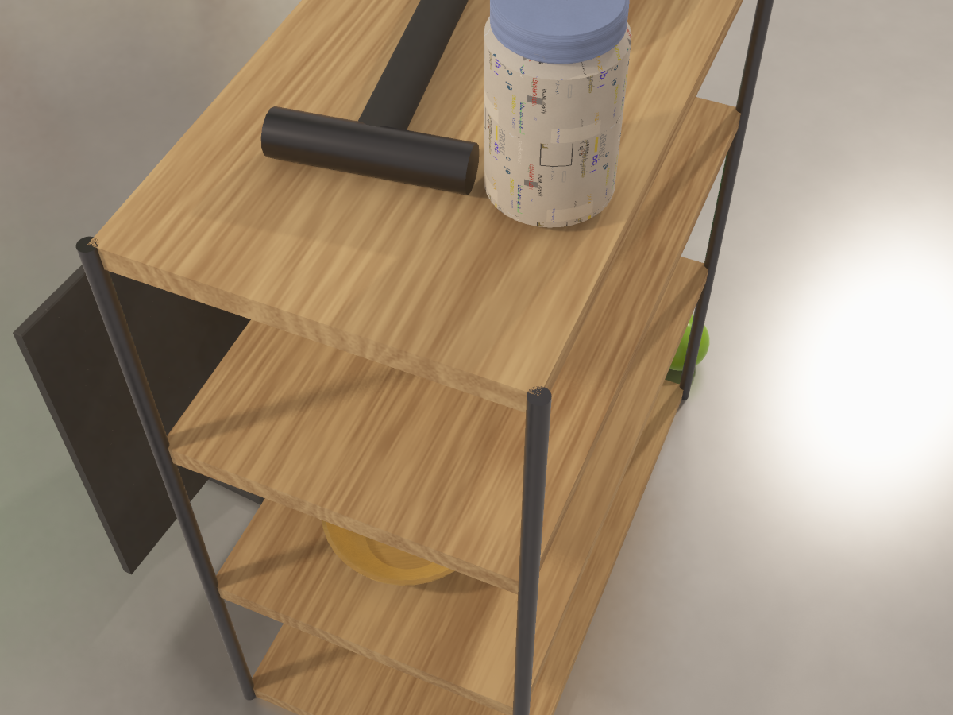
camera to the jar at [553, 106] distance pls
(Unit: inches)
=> 21.5 in.
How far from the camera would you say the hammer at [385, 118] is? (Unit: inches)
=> 24.7 in.
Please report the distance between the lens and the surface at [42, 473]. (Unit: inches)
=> 46.0 in.
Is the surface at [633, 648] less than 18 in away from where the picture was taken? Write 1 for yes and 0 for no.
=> 0
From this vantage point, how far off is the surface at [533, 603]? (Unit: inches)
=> 27.1 in.
